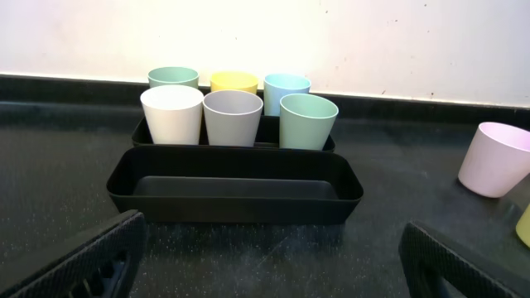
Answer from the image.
If this photo were printed on thin paper, held up to a light and viewed from the back, on which side would the pink cup be: right or left? Format: JSON
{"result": "left"}
If the goal is to get the pink cup farther from the photo's vertical midline, should I tap its left or right side? Format: JSON
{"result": "left"}
